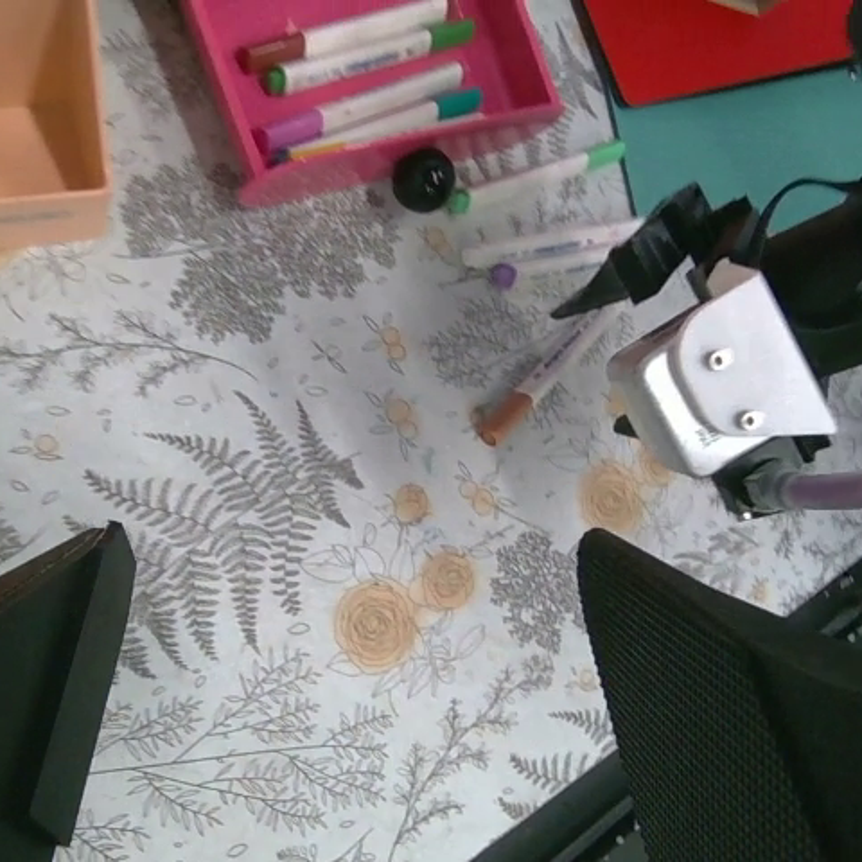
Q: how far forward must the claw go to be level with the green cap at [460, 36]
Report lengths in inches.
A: 13.0 inches
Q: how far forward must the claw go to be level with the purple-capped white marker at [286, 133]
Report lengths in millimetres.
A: 249 millimetres
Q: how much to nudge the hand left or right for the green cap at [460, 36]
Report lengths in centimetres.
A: 5.3 centimetres right
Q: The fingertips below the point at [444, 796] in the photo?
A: no
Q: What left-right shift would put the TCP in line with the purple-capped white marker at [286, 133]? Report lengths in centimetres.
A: 3.2 centimetres left
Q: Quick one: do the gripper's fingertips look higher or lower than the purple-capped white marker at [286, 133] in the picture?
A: lower
